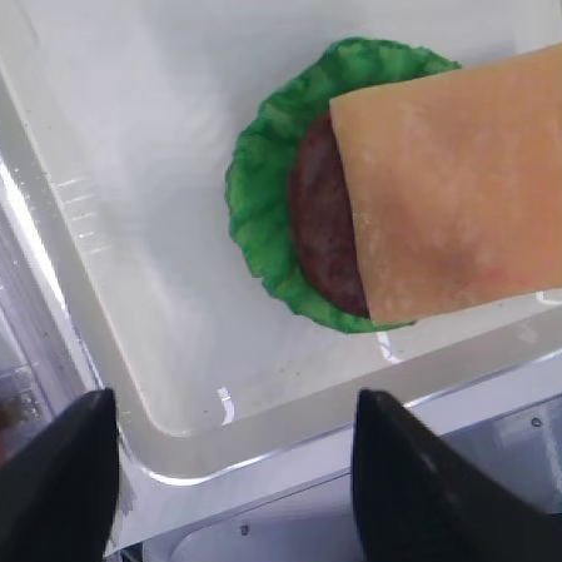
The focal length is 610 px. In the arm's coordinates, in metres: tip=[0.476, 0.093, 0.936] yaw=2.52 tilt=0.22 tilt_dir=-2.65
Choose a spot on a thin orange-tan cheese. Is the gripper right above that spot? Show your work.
Thin orange-tan cheese: at (461, 157)
Spot straight below the gripper: (197, 275)
Offset right in the image: about 0.091 m
Offset up in the image: about 0.050 m
Image right, in the arm's axes = (cos(yaw), sin(yaw)) = (cos(2.52), sin(2.52)) = (-0.813, 0.582)
Image up, in the arm's axes = (-sin(yaw), cos(yaw)) = (-0.582, -0.813)
Move = offset right * image right + offset up * image up = 0.091 * (-0.813, 0.582) + 0.050 * (-0.582, -0.813) = (-0.103, 0.012) m
New position = tip + move = (0.476, 0.093) + (-0.103, 0.012) = (0.373, 0.105) m
Length of the move = sqrt((-0.103)^2 + 0.012^2) = 0.104 m
Lined up (within 0.02 m)? 0.104 >= 0.02, so no
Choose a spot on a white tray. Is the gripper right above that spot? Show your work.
White tray: at (119, 103)
Spot straight below the gripper: (197, 275)
Offset right in the image: about -0.032 m
Offset up in the image: about 0.073 m
Image right, in the arm's axes = (cos(yaw), sin(yaw)) = (cos(2.52), sin(2.52)) = (-0.813, 0.582)
Image up, in the arm's axes = (-sin(yaw), cos(yaw)) = (-0.582, -0.813)
Move = offset right * image right + offset up * image up = -0.032 * (-0.813, 0.582) + 0.073 * (-0.582, -0.813) = (-0.016, -0.078) m
New position = tip + move = (0.476, 0.093) + (-0.016, -0.078) = (0.460, 0.015) m
Length of the move = sqrt((-0.016)^2 + (-0.078)^2) = 0.080 m
Lined up (within 0.02 m)? 0.080 >= 0.02, so no
